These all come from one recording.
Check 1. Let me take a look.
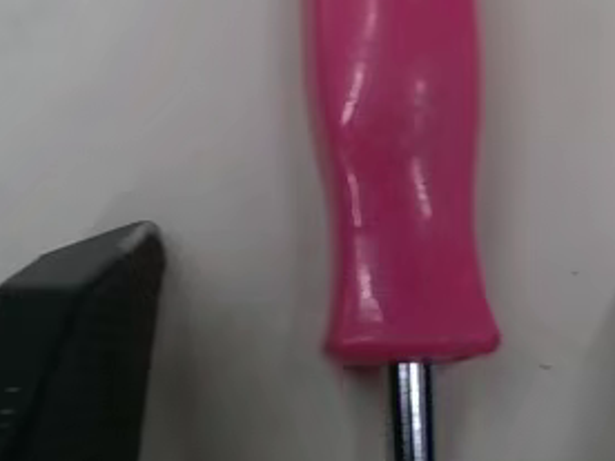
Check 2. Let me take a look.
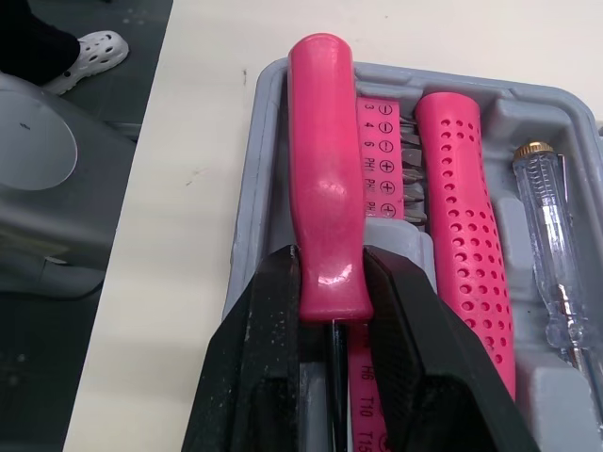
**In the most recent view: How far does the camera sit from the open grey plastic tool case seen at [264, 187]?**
11.1cm.

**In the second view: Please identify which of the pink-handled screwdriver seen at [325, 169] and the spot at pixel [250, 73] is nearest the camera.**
The pink-handled screwdriver seen at [325, 169].

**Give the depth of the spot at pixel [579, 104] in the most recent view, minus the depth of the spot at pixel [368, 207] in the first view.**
3.8cm.

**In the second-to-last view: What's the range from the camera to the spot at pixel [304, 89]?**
11.1cm.

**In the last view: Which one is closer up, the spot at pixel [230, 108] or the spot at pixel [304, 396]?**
The spot at pixel [304, 396].

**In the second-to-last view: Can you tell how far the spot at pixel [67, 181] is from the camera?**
10.8cm.

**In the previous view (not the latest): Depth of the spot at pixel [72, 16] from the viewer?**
11.4cm.

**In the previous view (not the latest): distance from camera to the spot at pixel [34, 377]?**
6.6cm.

